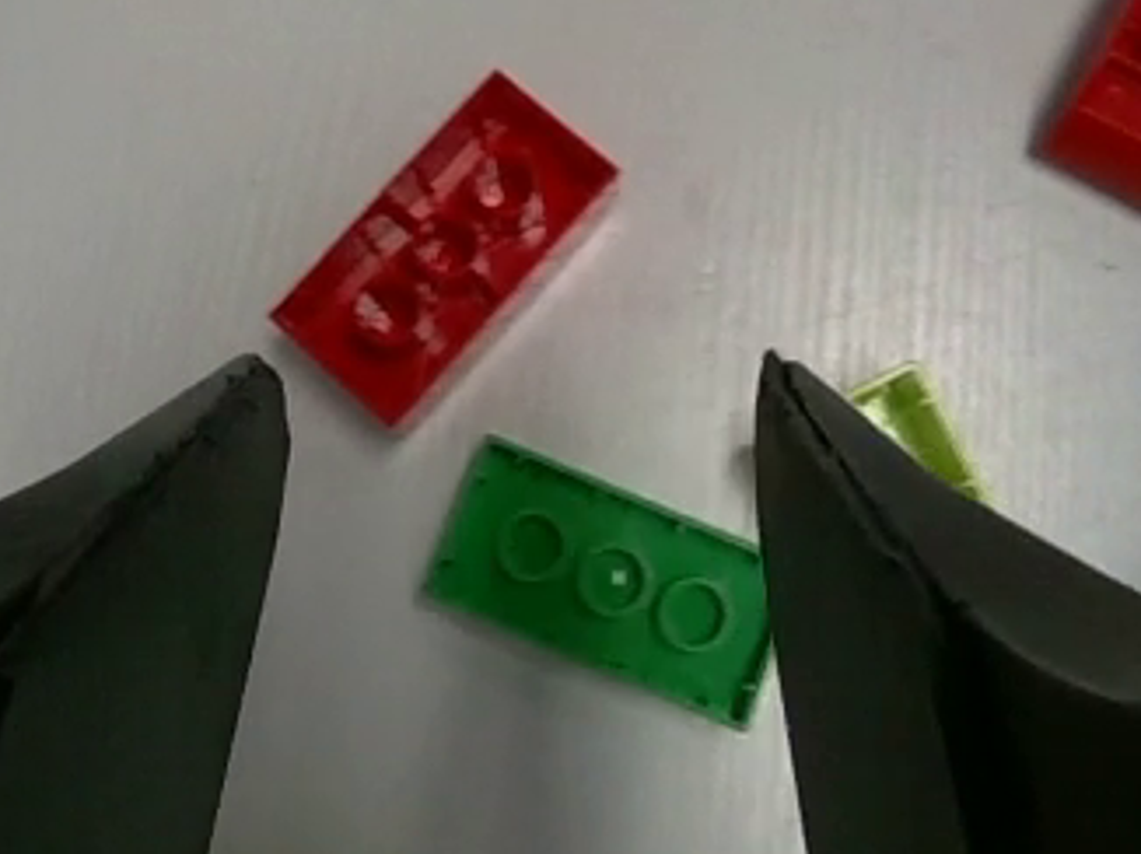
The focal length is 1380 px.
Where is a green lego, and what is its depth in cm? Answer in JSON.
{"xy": [624, 586], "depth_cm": 25.4}
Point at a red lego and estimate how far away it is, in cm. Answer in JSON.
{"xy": [484, 204], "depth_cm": 25.8}
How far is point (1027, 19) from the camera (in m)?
0.286
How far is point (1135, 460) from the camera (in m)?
0.264
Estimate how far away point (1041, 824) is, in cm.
6.1
